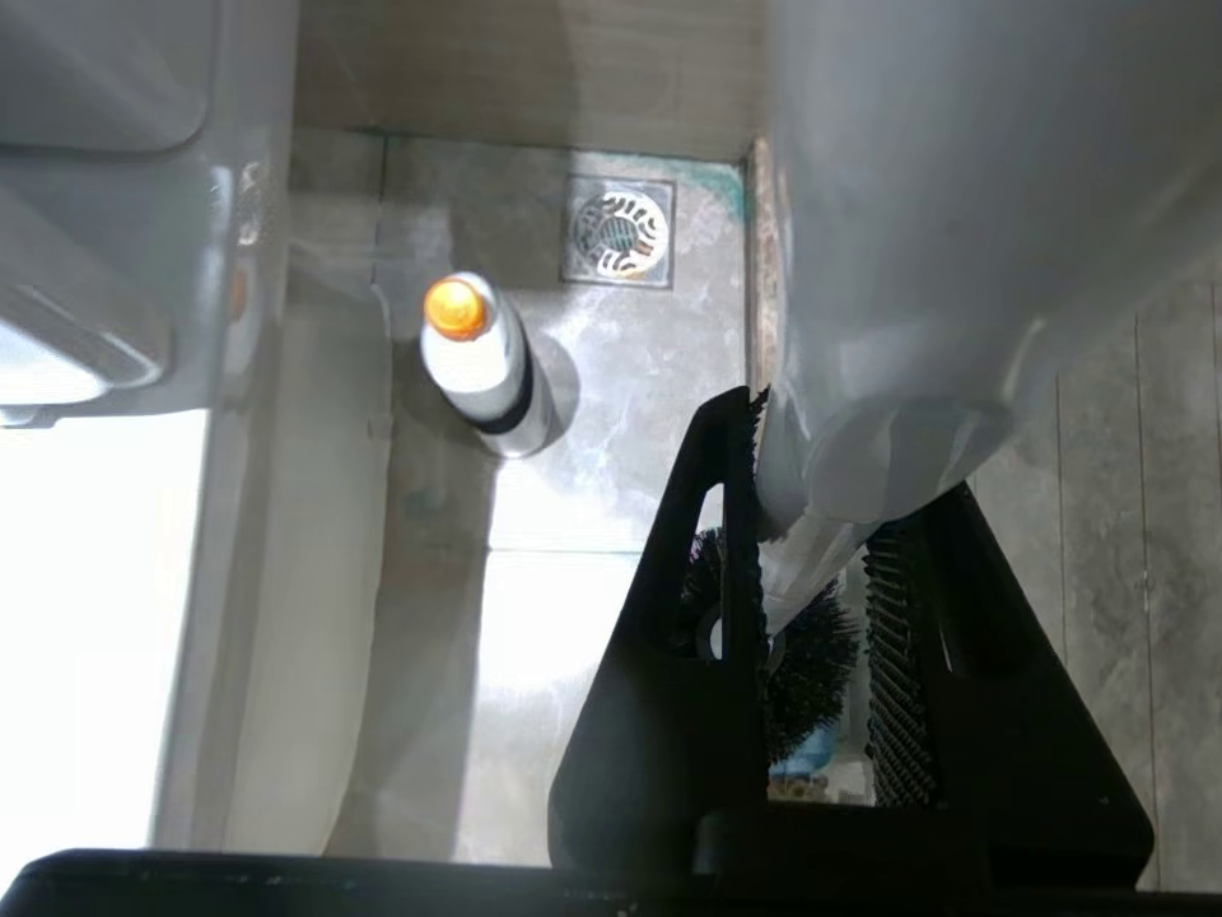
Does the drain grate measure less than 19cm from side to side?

yes

